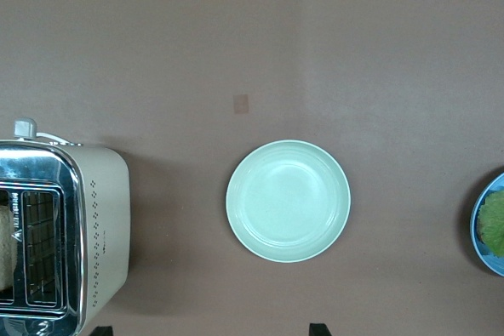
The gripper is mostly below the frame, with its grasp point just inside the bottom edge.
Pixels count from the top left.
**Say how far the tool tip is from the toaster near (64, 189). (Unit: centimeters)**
About 29.0 centimeters.

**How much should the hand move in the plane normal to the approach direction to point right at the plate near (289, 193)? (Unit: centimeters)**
10.0 centimeters to the right / 5.2 centimeters up.

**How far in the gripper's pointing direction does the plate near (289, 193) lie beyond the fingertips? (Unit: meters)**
About 0.386 meters.

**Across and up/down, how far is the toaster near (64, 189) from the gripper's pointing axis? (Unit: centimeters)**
18.3 centimeters to the left / 6.5 centimeters up.

